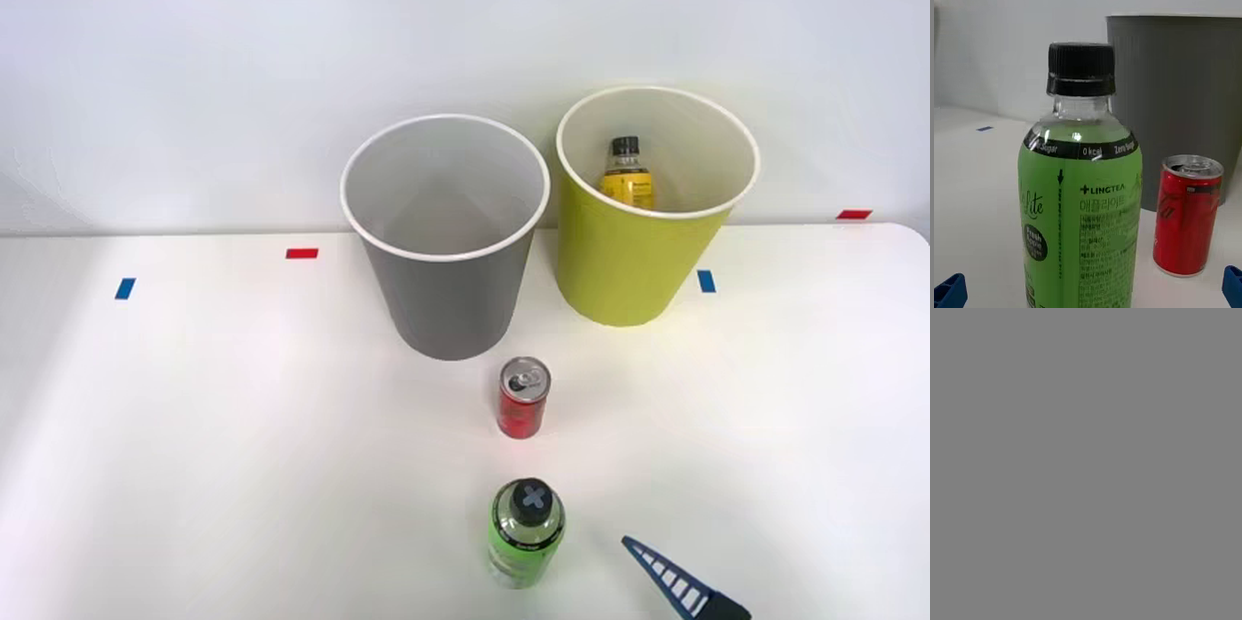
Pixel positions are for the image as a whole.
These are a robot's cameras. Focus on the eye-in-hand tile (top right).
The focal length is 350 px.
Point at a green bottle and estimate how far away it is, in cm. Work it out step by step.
Location: (1081, 249)
Opposite edges: (1021, 224), (1138, 224)
Apparent size = 1138 − 1021 = 117 px
Real size ≈ 5.9 cm
Depth = focal length × real size / apparent size = 350 × 5.9 / 117 = 17.6 cm
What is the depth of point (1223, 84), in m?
0.362
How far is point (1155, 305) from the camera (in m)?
0.293
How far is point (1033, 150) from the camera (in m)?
0.155
